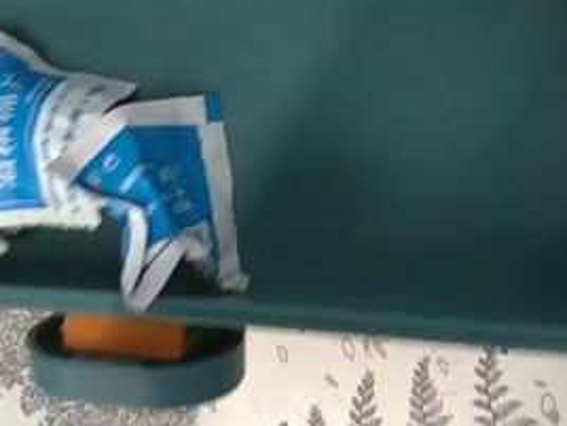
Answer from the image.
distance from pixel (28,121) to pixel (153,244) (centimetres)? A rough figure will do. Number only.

4

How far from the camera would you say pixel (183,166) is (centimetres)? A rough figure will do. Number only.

20

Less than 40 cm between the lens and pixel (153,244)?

yes

